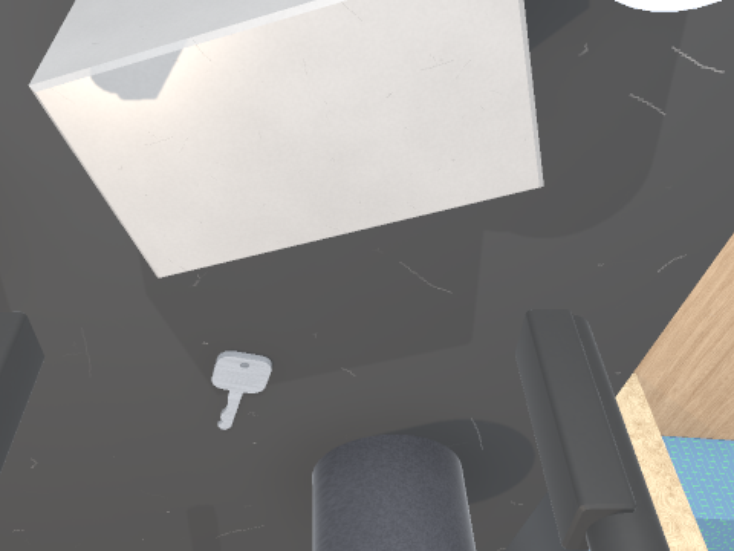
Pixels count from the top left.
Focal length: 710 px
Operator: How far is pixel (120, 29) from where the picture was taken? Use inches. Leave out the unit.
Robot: 6.2
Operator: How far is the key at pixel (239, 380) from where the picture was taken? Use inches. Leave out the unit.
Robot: 12.3
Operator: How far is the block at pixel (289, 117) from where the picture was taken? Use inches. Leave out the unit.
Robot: 6.2
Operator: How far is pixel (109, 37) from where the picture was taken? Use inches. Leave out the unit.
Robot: 6.1
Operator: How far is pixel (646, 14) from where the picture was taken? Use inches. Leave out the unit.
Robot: 8.1
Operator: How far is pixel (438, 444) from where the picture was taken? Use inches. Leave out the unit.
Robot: 14.2
